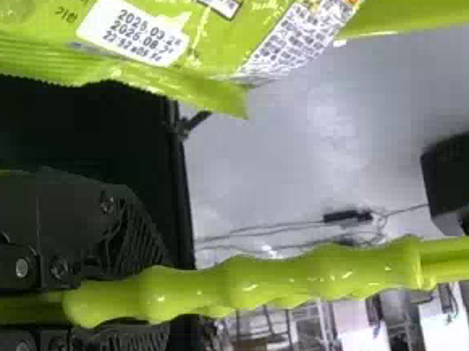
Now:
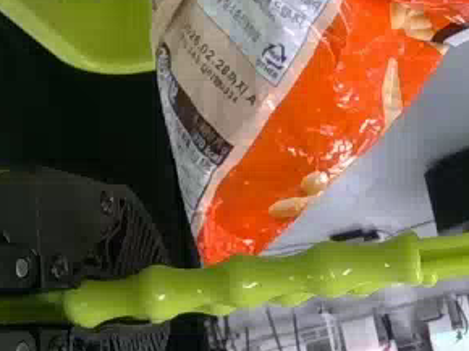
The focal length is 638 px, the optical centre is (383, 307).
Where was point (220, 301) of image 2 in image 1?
moved
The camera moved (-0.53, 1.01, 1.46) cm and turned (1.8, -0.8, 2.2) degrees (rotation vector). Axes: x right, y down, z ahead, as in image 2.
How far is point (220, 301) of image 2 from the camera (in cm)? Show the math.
Same point in image 1: it moved, so can't triangulate
Depth ≈ 14.3 cm
